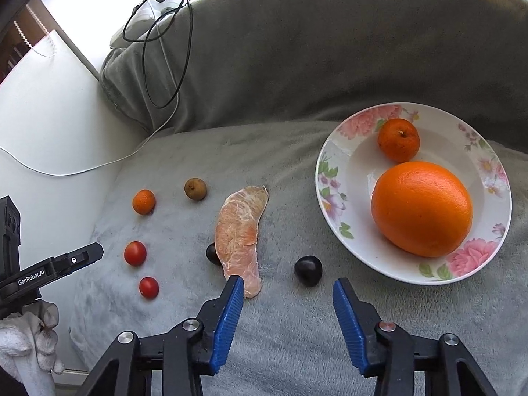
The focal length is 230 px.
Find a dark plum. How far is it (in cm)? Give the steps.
Pixel: (308, 270)
Opposite edges: (298, 259), (319, 280)
Apparent span = √((319 − 298)² + (280 − 259)²) = 30 px
True span ≈ 2.3 cm
Distance from the camera = focal length × true span / apparent span = 230 × 2.3 / 30 = 17.6 cm
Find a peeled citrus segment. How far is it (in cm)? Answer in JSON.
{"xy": [240, 231], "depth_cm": 19.6}
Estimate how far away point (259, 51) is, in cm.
21.0
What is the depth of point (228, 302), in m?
0.09
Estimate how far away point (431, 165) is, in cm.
12.5
